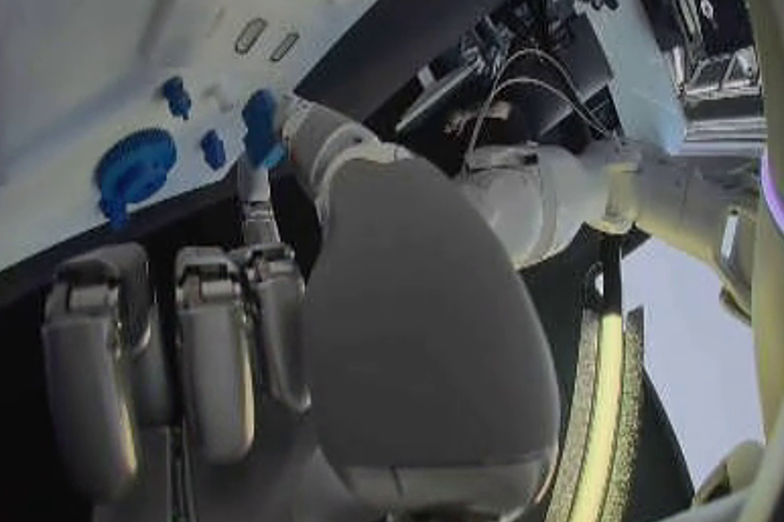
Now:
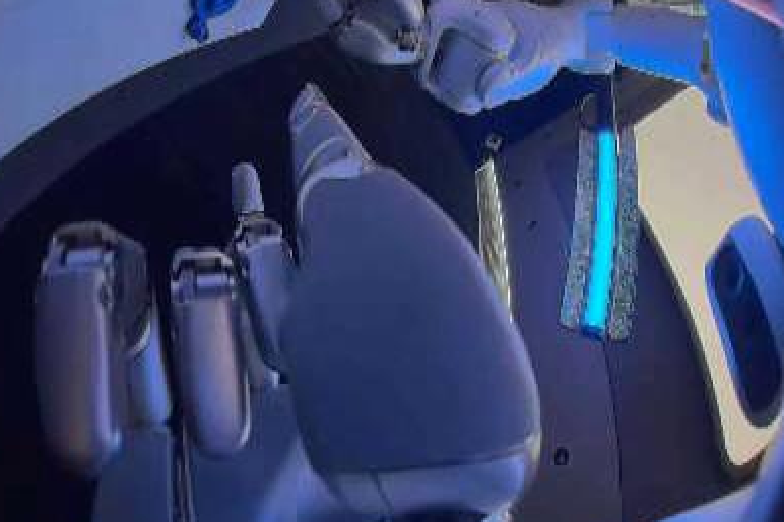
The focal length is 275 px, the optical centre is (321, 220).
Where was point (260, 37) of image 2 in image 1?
[226, 183]
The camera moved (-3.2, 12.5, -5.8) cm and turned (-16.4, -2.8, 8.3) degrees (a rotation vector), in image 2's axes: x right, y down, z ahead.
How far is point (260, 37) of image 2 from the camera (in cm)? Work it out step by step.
Same point in image 1: (226, 183)
Lens distortion: too large to triangulate
Estimated depth ~ 44.4 cm
